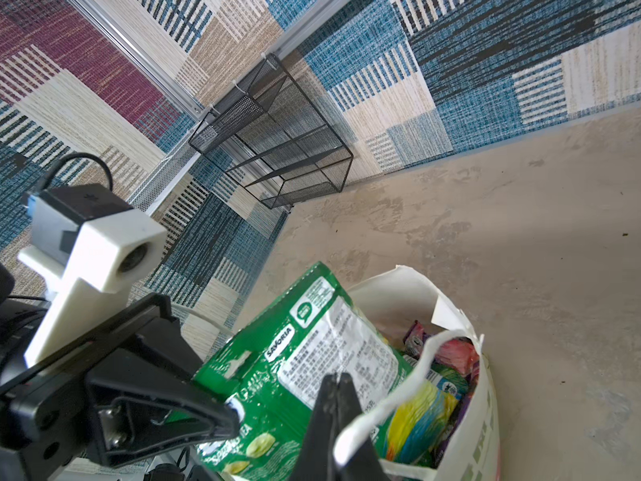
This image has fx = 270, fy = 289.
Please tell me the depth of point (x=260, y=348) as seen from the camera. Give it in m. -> 0.160
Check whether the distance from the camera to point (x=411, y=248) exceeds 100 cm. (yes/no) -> no
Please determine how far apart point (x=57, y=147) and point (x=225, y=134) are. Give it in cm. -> 37.6
